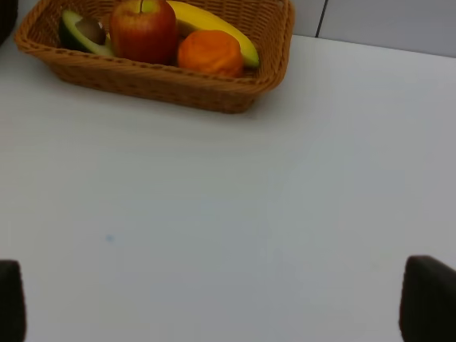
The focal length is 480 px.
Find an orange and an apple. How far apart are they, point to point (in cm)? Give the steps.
Orange: pixel (206, 51), depth ≈ 52.6 cm
Apple: pixel (143, 29), depth ≈ 52.5 cm
Offset across the image ≈ 7.3 cm
Depth offset = 52.6 - 52.5 = 0.1 cm
Straight-line distance = sqrt(offset across the image^2 + depth offset^2) = sqrt(7.3^2 + 0.1^2) = 7.3 cm
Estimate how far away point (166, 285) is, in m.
0.409
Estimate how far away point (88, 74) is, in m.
0.539
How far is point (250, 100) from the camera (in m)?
0.533
